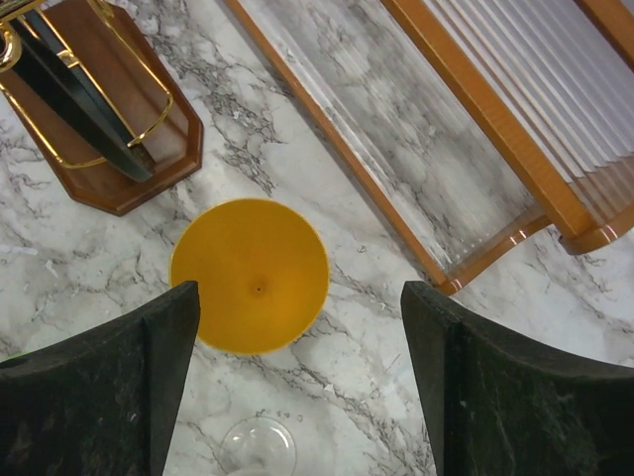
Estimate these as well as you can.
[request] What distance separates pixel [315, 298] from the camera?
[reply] 216 mm
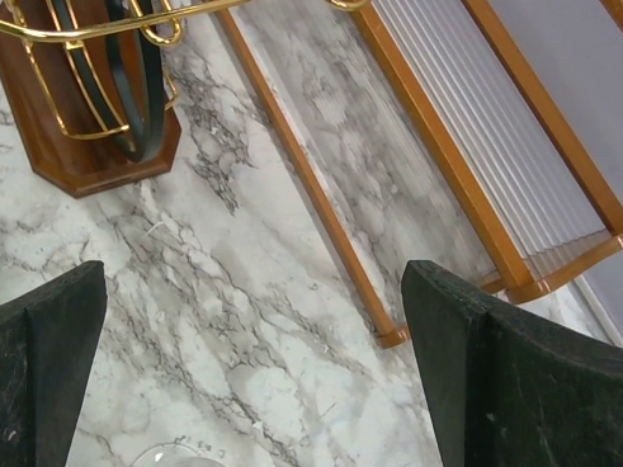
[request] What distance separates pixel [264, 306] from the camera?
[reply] 459 mm
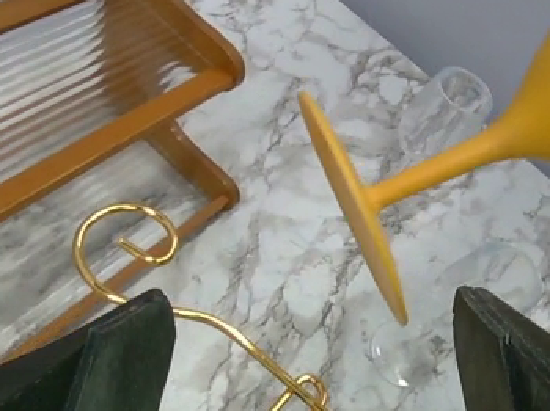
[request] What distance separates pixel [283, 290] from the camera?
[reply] 588 mm
